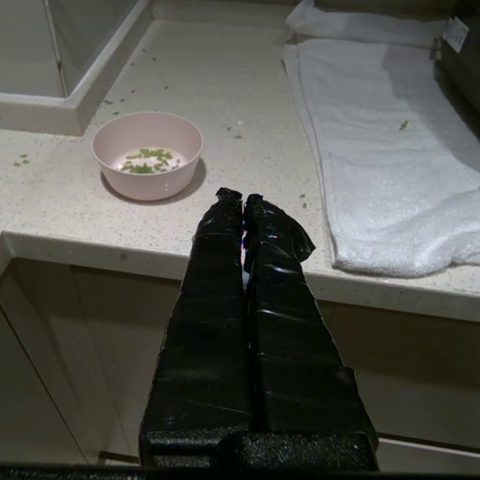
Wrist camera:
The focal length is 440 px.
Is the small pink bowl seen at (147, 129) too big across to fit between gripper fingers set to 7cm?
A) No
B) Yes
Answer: B
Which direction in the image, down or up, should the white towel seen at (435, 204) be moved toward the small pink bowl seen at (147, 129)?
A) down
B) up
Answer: B
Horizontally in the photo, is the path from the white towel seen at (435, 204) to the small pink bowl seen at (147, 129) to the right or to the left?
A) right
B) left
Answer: B
